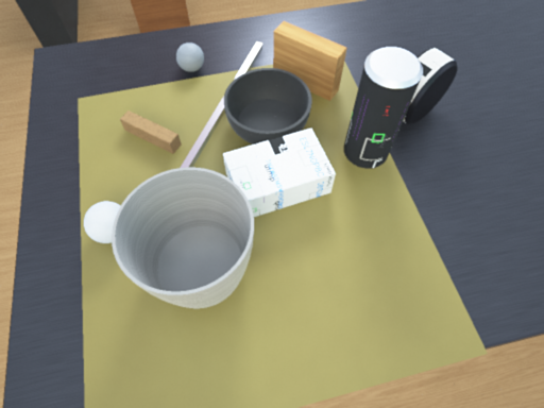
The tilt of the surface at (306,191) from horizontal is 90°.
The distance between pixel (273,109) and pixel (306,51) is 80mm.
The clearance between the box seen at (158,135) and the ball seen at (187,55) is 98mm.
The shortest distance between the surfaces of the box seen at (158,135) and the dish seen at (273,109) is 60mm.
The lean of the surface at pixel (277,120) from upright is 90°.
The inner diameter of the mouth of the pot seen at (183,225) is 111mm.
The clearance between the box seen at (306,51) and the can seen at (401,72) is 63mm.
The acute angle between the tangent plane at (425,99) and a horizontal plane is 89°.
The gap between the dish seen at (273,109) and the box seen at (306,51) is 22mm.
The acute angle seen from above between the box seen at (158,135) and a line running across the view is 30°.
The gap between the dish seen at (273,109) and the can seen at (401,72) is 48mm.
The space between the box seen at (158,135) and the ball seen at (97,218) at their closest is 93mm.
